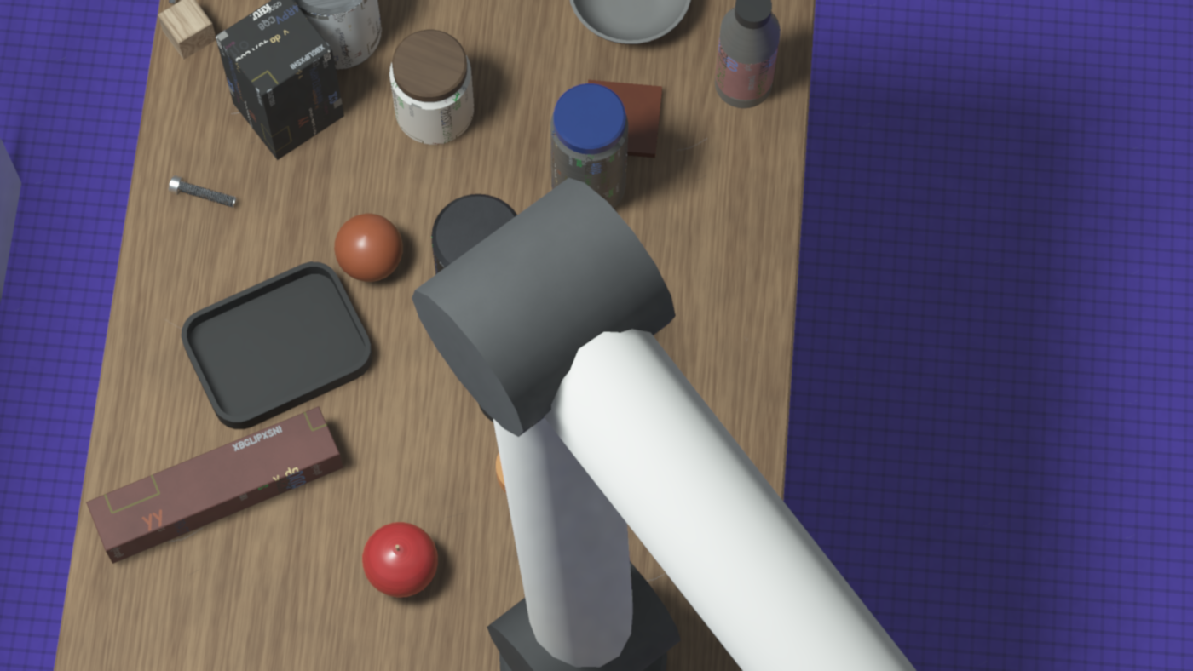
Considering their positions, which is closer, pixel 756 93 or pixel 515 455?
pixel 515 455

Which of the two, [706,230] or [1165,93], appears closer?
[706,230]

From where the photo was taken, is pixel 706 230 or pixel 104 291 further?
pixel 104 291

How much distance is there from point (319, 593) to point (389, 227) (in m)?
0.307

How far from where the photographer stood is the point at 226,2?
94.66 inches

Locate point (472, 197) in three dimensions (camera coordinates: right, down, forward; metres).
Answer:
(-0.100, -0.111, 2.222)

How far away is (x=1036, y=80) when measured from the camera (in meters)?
3.127

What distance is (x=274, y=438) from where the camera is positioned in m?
2.224

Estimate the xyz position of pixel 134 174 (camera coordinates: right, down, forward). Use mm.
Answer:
(-392, -136, 2346)

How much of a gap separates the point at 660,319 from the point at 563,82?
0.870 meters

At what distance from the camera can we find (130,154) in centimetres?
308.5

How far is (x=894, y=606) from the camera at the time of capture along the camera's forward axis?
291.0cm

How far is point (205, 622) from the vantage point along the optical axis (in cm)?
221.0

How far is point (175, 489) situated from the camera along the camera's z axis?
2.208 meters

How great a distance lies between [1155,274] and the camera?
9.991ft

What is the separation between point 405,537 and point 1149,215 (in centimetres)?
120.9

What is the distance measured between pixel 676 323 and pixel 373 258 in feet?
0.843
